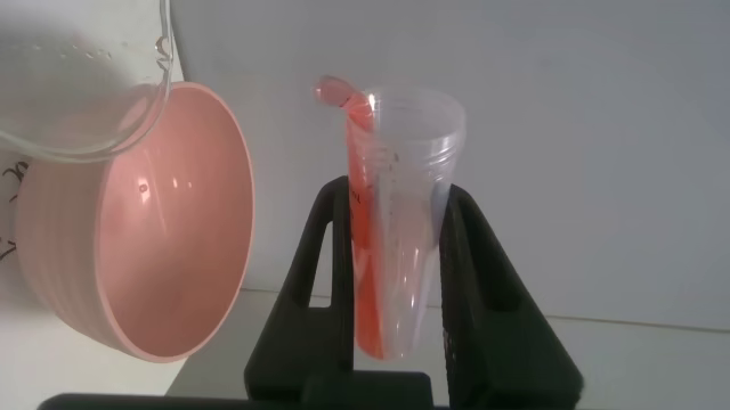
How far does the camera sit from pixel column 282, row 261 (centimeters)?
Roughly 40 centimeters.
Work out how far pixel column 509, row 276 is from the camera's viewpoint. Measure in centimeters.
Roughly 9 centimeters.
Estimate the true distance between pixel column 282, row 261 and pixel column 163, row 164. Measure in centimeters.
Roughly 18 centimeters.
